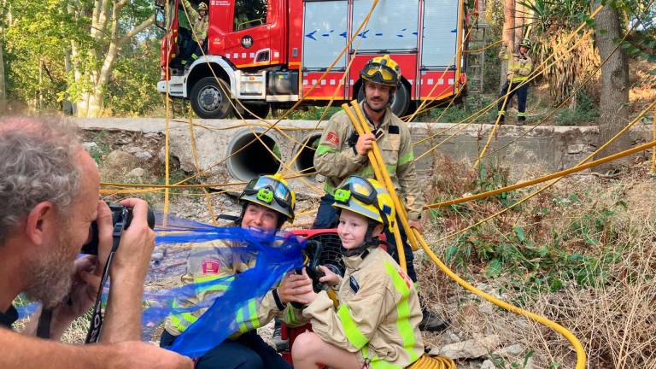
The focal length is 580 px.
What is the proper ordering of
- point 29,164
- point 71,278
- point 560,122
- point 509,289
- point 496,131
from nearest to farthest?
point 29,164 < point 71,278 < point 509,289 < point 496,131 < point 560,122

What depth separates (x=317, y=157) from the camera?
12.0ft

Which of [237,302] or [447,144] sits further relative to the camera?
[447,144]

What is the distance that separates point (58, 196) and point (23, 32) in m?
21.5

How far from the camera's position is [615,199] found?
5027 millimetres

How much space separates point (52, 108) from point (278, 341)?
8.23ft

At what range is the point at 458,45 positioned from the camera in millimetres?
9414

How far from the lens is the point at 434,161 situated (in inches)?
287

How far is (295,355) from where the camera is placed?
7.91 ft

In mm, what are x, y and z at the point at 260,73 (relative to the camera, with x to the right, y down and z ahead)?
(-1196, -1988, 10359)

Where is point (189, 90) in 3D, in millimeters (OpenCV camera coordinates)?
(-2621, -1782, 10969)

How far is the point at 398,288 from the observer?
249 cm

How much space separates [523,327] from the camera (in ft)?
11.4

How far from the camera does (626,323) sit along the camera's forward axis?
3.15 meters

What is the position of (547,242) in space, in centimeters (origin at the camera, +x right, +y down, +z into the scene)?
(174, 46, 462)

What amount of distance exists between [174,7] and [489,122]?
6824mm

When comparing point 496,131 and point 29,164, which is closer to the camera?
point 29,164

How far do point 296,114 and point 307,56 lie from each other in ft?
22.7

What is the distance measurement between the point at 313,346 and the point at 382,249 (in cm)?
57

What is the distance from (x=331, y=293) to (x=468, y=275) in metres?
2.21

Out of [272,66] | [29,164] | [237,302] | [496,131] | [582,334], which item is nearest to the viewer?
[29,164]

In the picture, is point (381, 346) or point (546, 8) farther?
point (546, 8)

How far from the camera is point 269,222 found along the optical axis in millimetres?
2750
